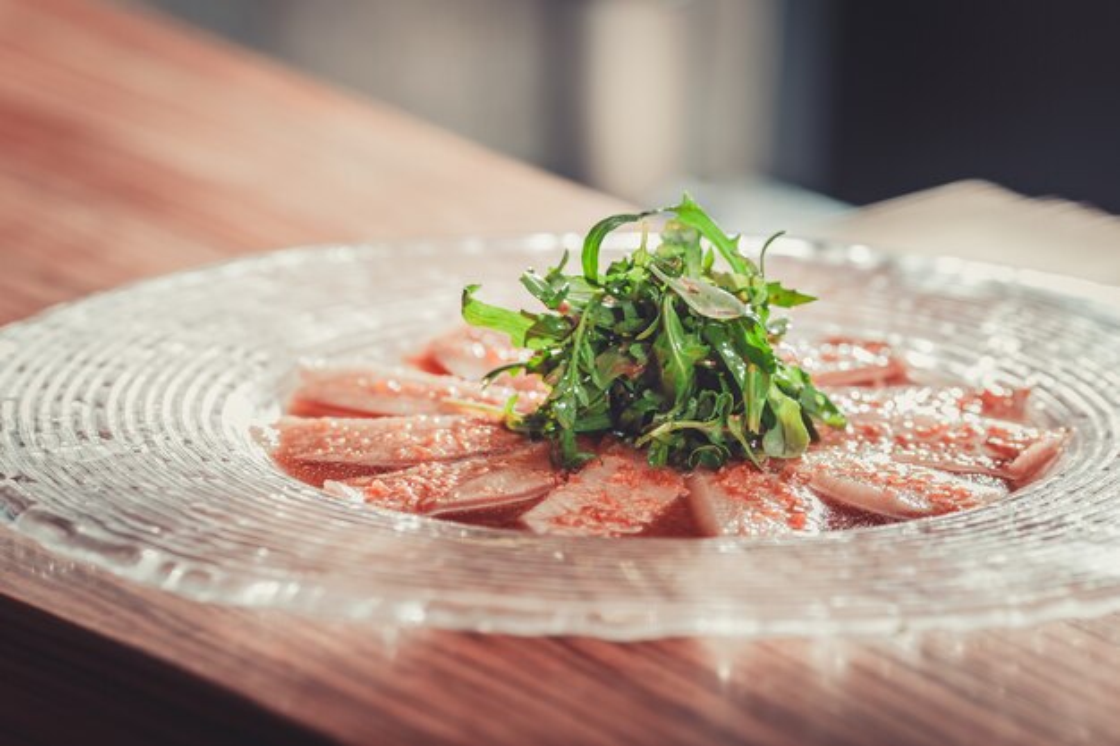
how long the food arranged on plate is? Reply in plain English.
Around 161 millimeters, longest side.
how long is the salad greens pile actually, not in the image
Reply in plain English.
I'd say 82 millimeters.
What distance is the food arranged on plate from the camera at? Reply in plain English.
453 millimeters.
What distance is the salad greens pile from the camera at? Reply in plain English.
Looks like 452 millimeters.
